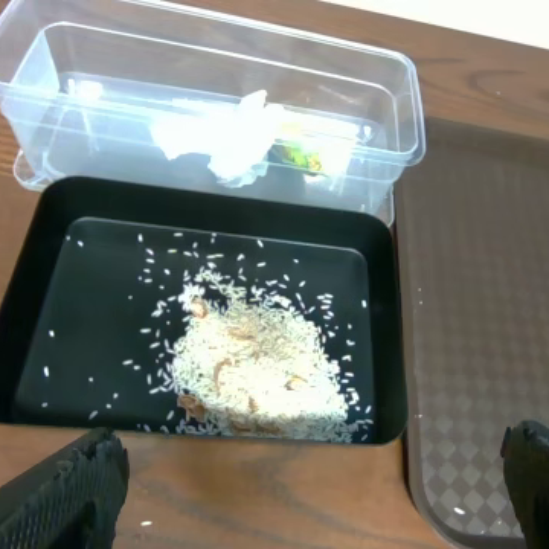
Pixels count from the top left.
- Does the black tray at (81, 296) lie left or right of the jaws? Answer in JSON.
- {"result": "left"}
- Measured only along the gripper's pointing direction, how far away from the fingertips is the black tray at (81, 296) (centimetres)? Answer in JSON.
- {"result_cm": 25.4}
